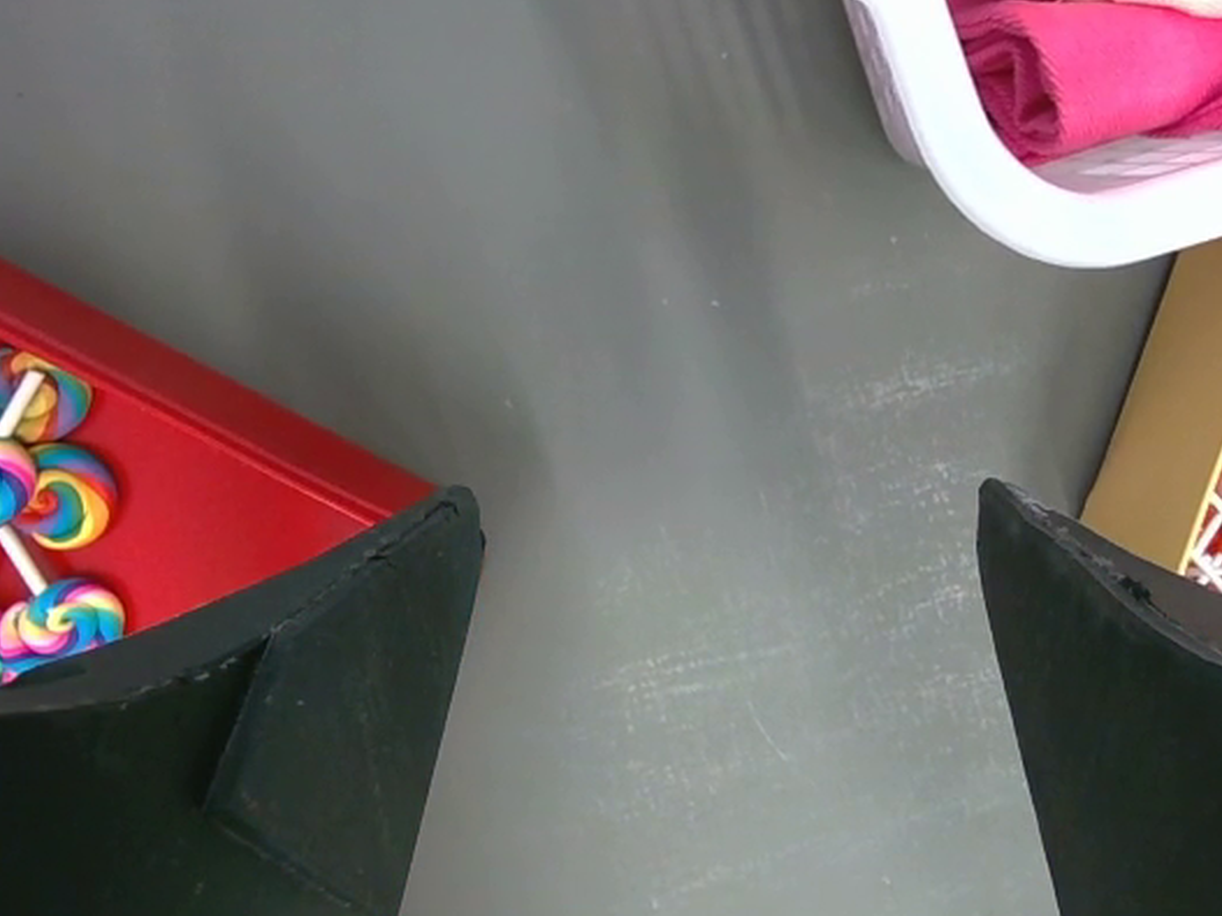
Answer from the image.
The candy at (70,506) length? A rough figure will do.
3 centimeters
What's the distance from my viewpoint to the candy at (70,506)? A rough figure will do.
23 centimeters
Measure the candy at (70,506) to the white basket at (1137,198), straight line. A rough figure will do.
26 centimeters
How far away does the white basket at (1137,198) sit from the point where this was shot? A rough figure will do.
18 centimeters
